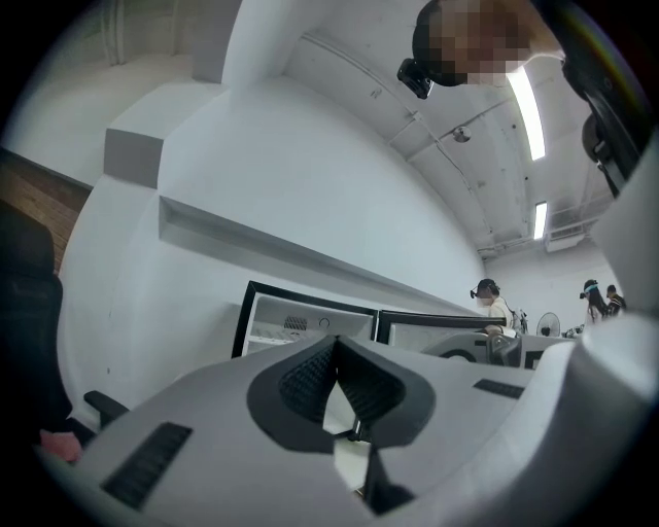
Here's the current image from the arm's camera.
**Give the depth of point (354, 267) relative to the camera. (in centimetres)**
91.6 centimetres

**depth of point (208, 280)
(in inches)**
24.5 inches

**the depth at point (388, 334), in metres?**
0.451 metres

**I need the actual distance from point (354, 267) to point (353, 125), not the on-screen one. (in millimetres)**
1432 millimetres

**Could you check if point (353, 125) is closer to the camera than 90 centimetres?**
no

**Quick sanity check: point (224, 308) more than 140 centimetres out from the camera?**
no

